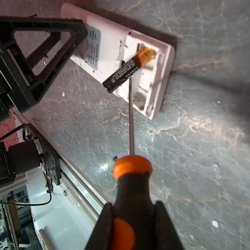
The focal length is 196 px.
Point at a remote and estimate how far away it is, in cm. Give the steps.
Location: (113, 38)
Opposite edges: (100, 82), (124, 26)
Size in pixels = √((124 − 100)² + (82 − 26)²) = 61 px
Actual size ≈ 5.4 cm
Depth = focal length × actual size / size in pixels = 196 × 5.4 / 61 = 17.4 cm
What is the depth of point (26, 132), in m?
0.536
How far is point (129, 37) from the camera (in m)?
0.148
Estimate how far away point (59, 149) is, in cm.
38.3
